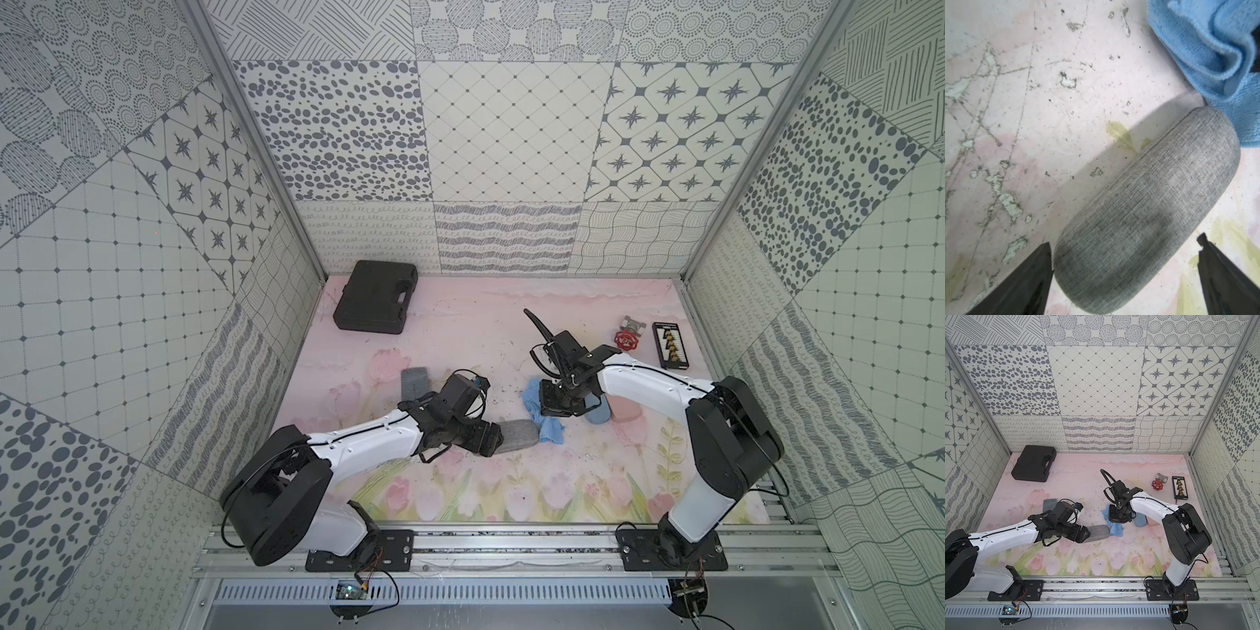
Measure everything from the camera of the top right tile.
The lateral and vertical move bringing the gripper in line with the cloth located at (1259, 109) is 100 mm right and 56 mm up.
Seen from the camera, the cloth located at (1259, 109) lies at a depth of 132 mm.
